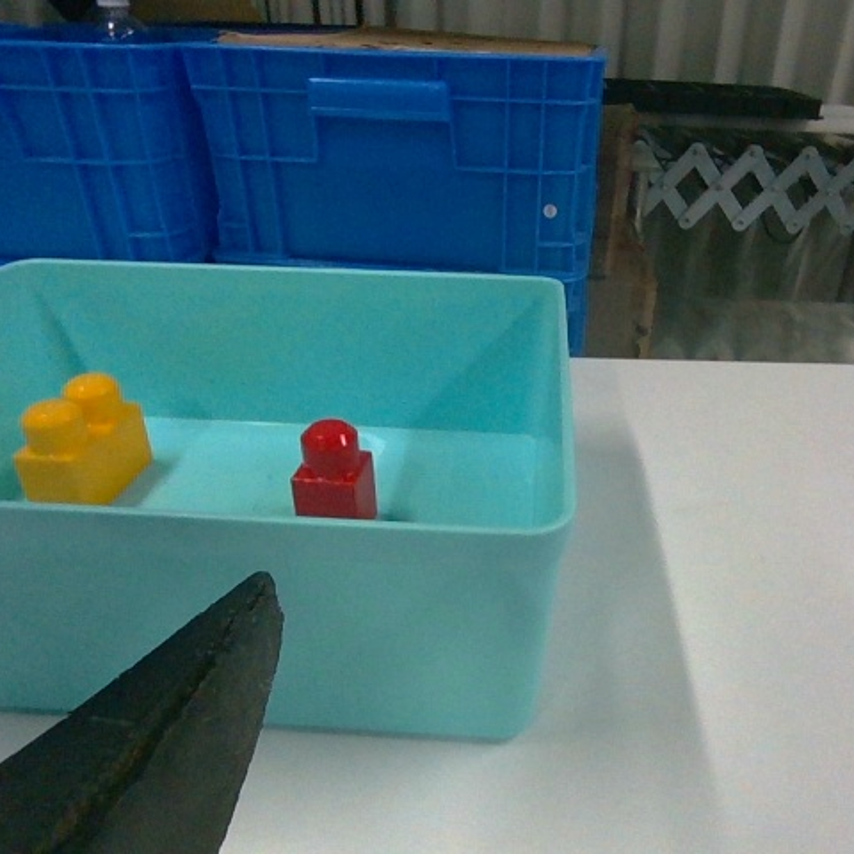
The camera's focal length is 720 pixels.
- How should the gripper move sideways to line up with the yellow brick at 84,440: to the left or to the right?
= left
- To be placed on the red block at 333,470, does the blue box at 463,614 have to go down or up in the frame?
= up
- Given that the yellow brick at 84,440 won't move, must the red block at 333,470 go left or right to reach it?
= left
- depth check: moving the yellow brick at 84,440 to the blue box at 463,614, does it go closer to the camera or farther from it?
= closer
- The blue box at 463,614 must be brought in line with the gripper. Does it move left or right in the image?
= right
